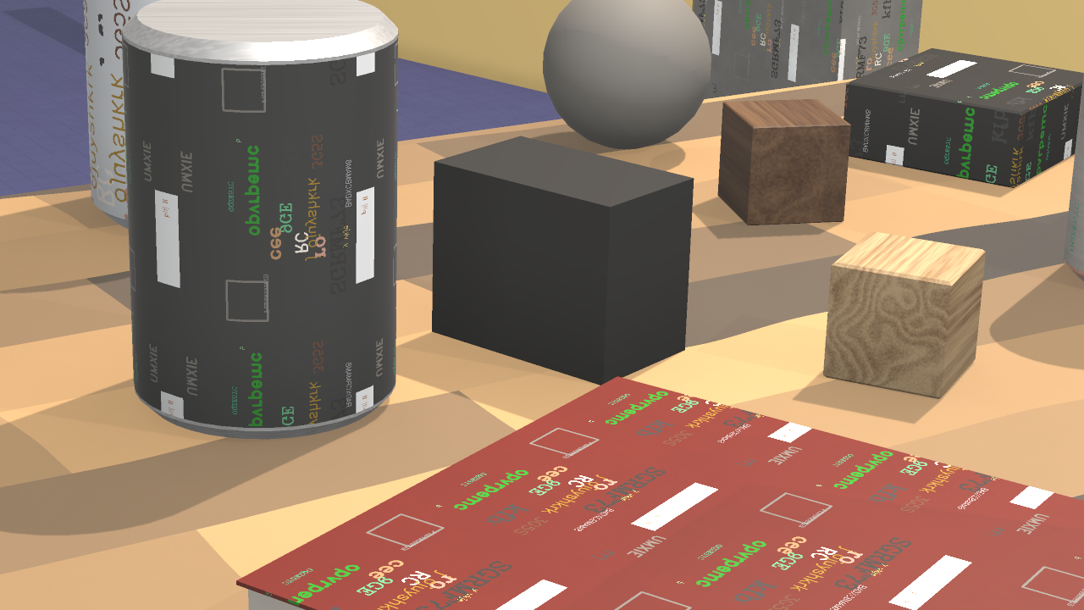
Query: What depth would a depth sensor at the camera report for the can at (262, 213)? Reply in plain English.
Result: The can at (262, 213) lies at roughly 0.592 m from the camera.
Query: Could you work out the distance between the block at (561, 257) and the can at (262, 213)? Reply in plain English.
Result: The can at (262, 213) lies at a distance from the block at (561, 257) of about 0.104 m.
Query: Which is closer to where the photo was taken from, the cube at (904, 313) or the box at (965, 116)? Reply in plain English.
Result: Weighing the cube at (904, 313) against the box at (965, 116) for camera distance, the nearer is the cube.
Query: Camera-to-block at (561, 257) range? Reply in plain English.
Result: From where the picture was taken, the block at (561, 257) is about 0.660 m away.
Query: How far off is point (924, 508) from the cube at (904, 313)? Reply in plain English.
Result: The segment joining the cube at (904, 313) and point (924, 508) has a length of 0.136 m.
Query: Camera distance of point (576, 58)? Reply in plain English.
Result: The depth of point (576, 58) is 0.873 m.
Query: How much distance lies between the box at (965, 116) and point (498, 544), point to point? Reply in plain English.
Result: A straight line from the box at (965, 116) to point (498, 544) would be 0.424 m long.
